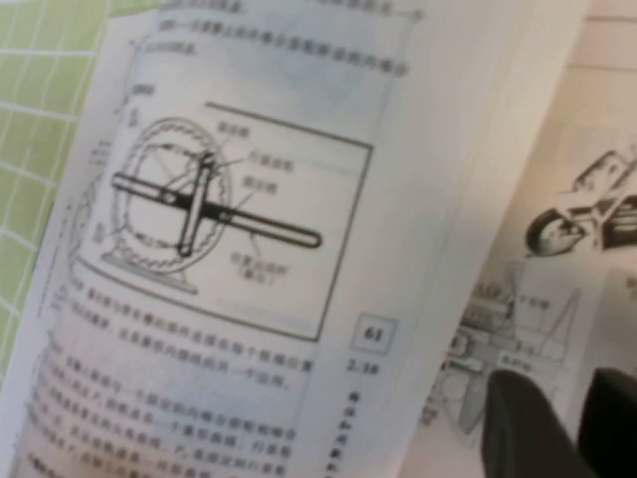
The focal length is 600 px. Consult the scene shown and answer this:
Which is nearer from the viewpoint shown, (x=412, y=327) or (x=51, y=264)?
(x=412, y=327)

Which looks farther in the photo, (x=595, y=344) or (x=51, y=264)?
(x=51, y=264)

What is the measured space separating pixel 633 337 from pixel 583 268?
0.02 metres

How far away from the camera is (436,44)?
168mm

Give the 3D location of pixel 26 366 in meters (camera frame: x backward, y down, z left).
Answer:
(-0.329, 0.062, 0.157)

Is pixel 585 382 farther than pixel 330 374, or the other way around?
pixel 330 374

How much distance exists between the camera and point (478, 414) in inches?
6.29

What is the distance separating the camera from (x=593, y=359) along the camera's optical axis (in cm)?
14.5

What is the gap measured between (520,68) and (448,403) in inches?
3.61

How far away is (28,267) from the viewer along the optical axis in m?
0.35

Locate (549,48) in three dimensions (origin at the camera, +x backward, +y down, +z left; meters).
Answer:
(-0.158, -0.053, -0.060)

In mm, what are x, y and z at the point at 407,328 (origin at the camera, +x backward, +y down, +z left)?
(-174, 22, -26)

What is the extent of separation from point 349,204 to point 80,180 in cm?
19.6

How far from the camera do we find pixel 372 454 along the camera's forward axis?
173 mm

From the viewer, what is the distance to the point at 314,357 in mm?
181

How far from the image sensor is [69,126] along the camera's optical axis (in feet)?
1.12

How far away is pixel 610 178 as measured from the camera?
0.15m

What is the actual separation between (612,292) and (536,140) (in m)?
0.04

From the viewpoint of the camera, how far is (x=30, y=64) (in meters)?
0.39

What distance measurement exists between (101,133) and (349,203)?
18.7 cm

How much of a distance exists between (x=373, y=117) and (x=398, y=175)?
1.9 centimetres

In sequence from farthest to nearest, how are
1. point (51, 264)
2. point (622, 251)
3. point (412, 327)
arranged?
point (51, 264) > point (412, 327) > point (622, 251)

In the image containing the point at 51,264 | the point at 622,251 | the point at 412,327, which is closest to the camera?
the point at 622,251
